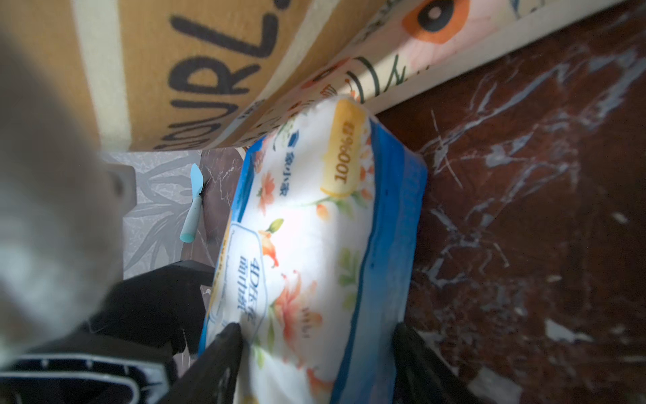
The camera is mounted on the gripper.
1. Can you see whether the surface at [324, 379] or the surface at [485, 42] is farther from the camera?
The farther one is the surface at [485, 42].
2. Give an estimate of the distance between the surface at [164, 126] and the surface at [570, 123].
Looks like 145 millimeters.
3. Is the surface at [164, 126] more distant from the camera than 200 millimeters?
no
